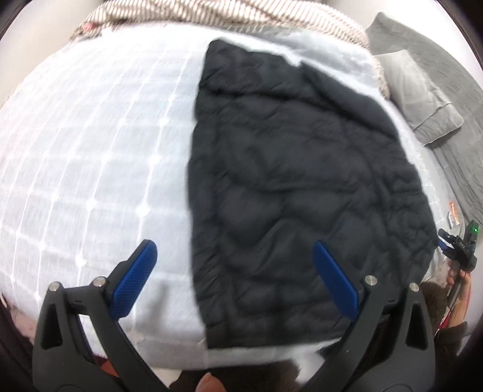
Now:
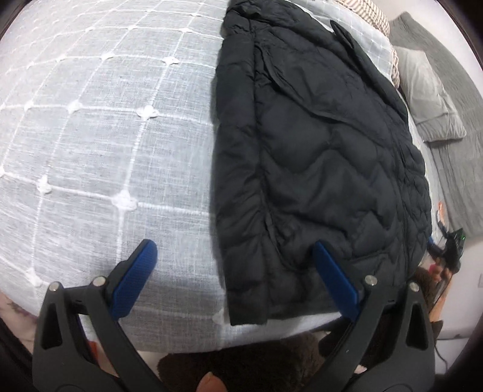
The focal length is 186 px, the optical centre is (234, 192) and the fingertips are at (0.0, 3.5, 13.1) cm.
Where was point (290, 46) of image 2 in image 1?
[253, 116]
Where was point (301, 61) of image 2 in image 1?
[258, 137]
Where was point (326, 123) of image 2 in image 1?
[280, 194]
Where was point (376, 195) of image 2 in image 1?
[339, 245]
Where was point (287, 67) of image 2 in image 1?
[243, 150]
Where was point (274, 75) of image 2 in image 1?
[230, 164]
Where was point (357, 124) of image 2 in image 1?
[316, 183]
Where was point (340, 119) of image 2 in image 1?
[294, 187]
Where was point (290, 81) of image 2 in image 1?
[244, 165]
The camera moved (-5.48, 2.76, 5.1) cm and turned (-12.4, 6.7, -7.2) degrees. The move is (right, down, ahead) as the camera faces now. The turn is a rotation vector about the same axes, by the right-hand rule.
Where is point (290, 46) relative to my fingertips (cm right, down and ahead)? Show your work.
Same point in image 1: (253, 116)
Lens distortion: too large to triangulate
Depth by eye: about 16.9 cm
Right of the camera: about 7.0 cm
Down from the camera: about -18.2 cm
Offset = (right, down, depth) - fingertips = (7.0, -18.2, 16.9) - (0.0, 3.5, 13.1) = (7.0, -21.7, 3.8) cm
Would closing now pinch that exact spot? no
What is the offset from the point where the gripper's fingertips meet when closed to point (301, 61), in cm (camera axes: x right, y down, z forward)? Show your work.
Same point in image 1: (258, 137)
Lens distortion: too large to triangulate
Depth by eye: about 15.9 cm
Right of the camera: about 7.5 cm
Down from the camera: about -14.7 cm
Offset = (right, down, depth) - fingertips = (7.5, -14.7, 15.9) - (0.0, 3.5, 13.1) = (7.5, -18.2, 2.8) cm
Would closing now pinch that exact spot? no
